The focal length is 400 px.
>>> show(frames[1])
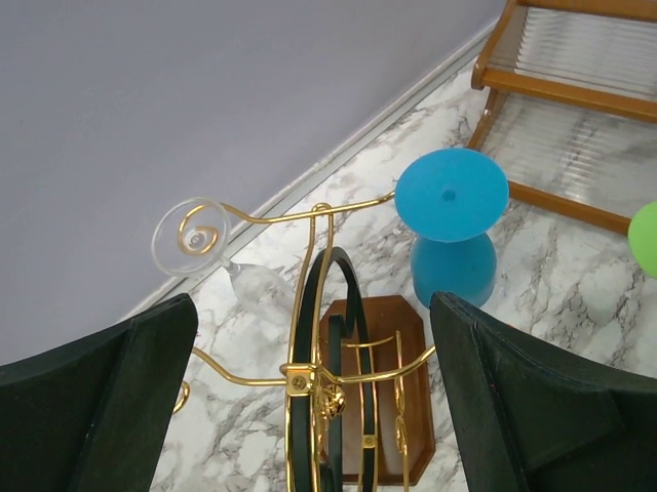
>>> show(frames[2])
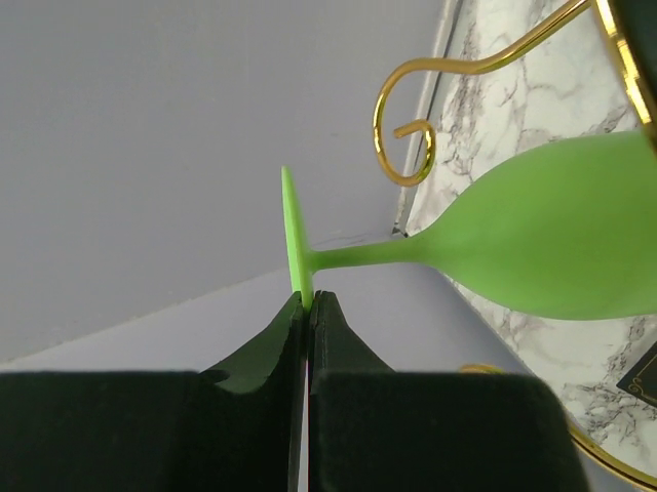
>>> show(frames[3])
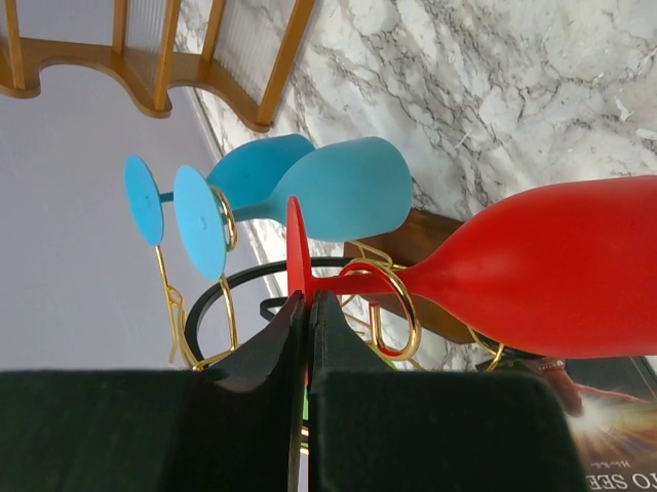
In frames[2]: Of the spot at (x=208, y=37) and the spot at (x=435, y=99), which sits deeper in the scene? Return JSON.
{"answer": "spot at (x=435, y=99)"}

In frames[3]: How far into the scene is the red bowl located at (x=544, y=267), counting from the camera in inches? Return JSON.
{"answer_in": 6.0}

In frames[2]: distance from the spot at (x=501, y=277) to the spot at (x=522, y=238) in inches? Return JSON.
{"answer_in": 0.6}

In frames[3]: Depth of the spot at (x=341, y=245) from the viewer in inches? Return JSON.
{"answer_in": 22.1}

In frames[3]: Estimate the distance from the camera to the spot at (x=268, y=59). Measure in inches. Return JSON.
{"answer_in": 22.4}

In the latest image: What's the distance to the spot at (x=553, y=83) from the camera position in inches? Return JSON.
{"answer_in": 13.2}

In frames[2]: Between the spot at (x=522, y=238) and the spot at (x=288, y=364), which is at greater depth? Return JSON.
{"answer": "spot at (x=522, y=238)"}

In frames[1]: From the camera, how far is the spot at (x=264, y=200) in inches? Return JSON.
{"answer_in": 25.3}

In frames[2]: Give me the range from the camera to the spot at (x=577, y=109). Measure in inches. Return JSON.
{"answer_in": 14.2}

